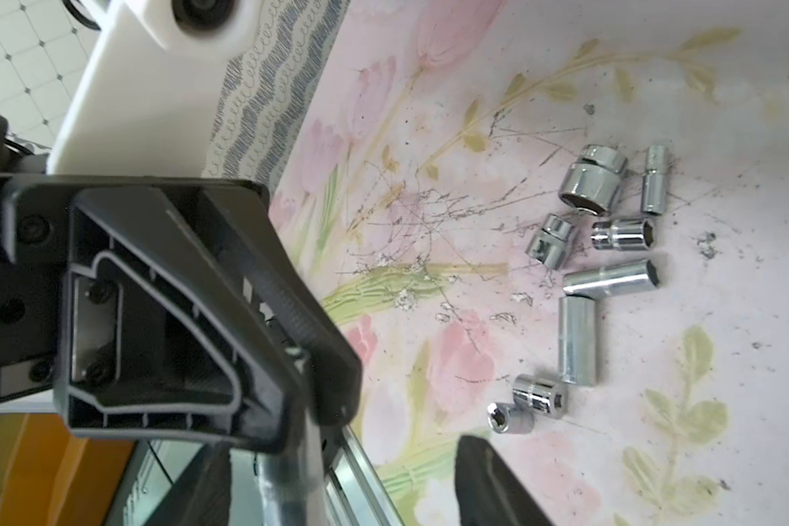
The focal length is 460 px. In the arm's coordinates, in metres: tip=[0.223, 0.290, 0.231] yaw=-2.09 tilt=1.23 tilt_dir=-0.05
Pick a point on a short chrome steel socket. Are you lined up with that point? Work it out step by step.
Short chrome steel socket: pixel (536, 392)
Spot straight below the gripper: (719, 485)
Gap right in the image ≈ -0.073 m
Gap up in the image ≈ 0.046 m
Image right, in the arm's axes = (cos(yaw), sin(yaw)) = (cos(-2.09), sin(-2.09)) = (-0.496, -0.868)
Image up, in the arm's axes = (-sin(yaw), cos(yaw)) = (0.868, -0.496)
Move = gap right * image right + gap up * image up = -0.073 * (-0.496, -0.868) + 0.046 * (0.868, -0.496) = (0.076, 0.041) m
Target = tip + move = (0.223, 0.290) + (0.076, 0.041) = (0.299, 0.331) m
Length of the move = sqrt(0.076^2 + 0.041^2) = 0.086 m
Lined up (within 0.02 m)? 0.086 >= 0.02, so no
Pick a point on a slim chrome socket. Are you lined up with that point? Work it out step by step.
Slim chrome socket: pixel (630, 277)
Spot straight below the gripper: (719, 485)
Gap right in the image ≈ -0.003 m
Gap up in the image ≈ 0.093 m
Image right, in the arm's axes = (cos(yaw), sin(yaw)) = (cos(-2.09), sin(-2.09)) = (-0.496, -0.868)
Image up, in the arm's axes = (-sin(yaw), cos(yaw)) = (0.868, -0.496)
Move = gap right * image right + gap up * image up = -0.003 * (-0.496, -0.868) + 0.093 * (0.868, -0.496) = (0.082, -0.044) m
Target = tip + move = (0.223, 0.290) + (0.082, -0.044) = (0.305, 0.246) m
Length of the move = sqrt(0.082^2 + (-0.044)^2) = 0.093 m
Lined up (within 0.02 m)? 0.093 >= 0.02, so no
